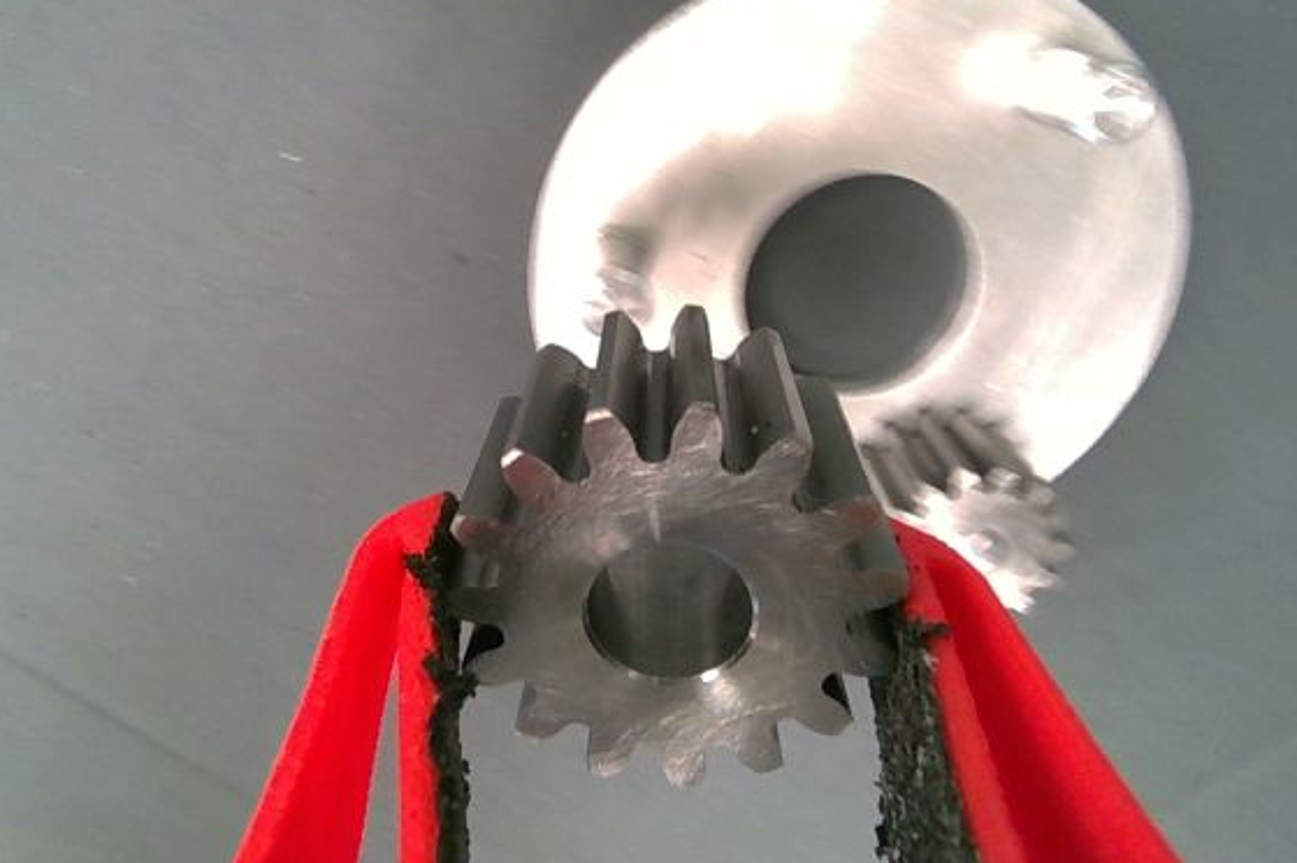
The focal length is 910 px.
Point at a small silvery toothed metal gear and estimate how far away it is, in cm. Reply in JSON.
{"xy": [680, 562], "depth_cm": 8.4}
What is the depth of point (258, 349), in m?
0.201
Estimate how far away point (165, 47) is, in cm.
17.6
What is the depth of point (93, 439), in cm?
20.9
